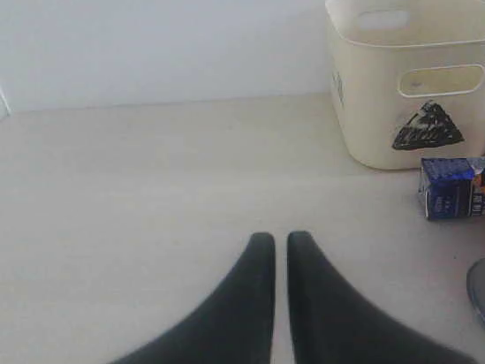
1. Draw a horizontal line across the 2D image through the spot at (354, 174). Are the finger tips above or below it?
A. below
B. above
A.
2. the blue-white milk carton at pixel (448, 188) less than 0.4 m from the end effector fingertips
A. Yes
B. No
A.
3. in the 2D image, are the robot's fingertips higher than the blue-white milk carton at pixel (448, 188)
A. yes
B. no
B.
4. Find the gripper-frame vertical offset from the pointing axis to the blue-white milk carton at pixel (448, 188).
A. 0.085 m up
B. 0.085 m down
B.
